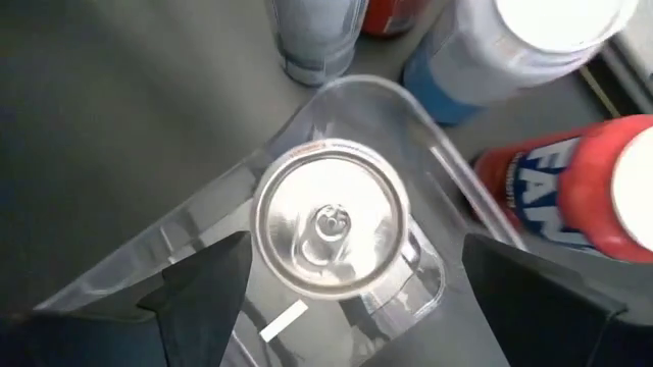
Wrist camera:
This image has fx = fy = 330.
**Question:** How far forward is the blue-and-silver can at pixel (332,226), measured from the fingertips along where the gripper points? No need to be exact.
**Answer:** 0.01 meters

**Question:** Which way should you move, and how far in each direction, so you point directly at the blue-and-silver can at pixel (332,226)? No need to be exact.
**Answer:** left 0.01 meters and up 0.00 meters

